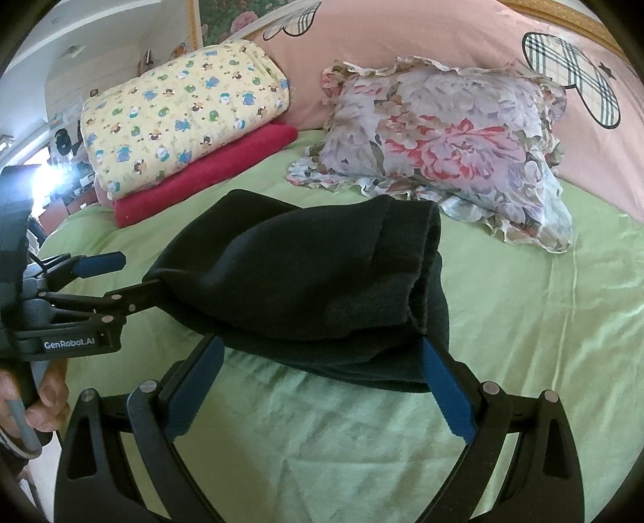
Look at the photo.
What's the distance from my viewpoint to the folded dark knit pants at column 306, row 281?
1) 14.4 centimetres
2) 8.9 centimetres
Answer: 1
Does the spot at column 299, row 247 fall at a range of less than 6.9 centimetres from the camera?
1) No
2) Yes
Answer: 1
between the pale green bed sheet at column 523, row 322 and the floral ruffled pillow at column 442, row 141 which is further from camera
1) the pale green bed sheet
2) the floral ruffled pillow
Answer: 2
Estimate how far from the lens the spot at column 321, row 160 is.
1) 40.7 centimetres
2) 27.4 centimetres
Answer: 1
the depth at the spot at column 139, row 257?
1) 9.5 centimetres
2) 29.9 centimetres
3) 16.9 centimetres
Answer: 2
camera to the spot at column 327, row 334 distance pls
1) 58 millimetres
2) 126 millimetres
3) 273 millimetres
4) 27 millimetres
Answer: 2
